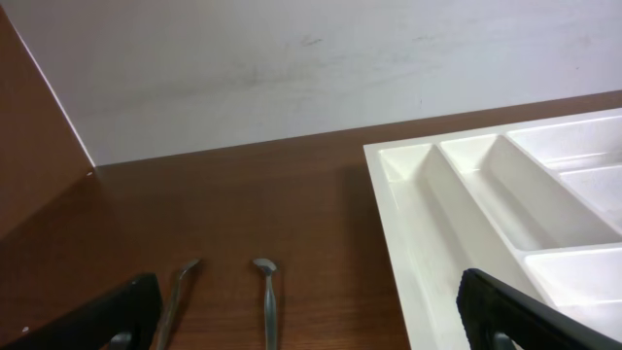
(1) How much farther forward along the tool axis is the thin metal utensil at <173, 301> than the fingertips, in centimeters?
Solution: 15.5
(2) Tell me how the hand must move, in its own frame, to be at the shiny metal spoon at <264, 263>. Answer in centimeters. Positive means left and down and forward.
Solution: 5.0, 15.8, 18.8
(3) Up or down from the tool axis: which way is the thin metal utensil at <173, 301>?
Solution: down
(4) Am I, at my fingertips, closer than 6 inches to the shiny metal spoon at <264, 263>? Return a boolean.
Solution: False
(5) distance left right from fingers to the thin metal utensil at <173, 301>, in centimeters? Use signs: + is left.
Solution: 13.8
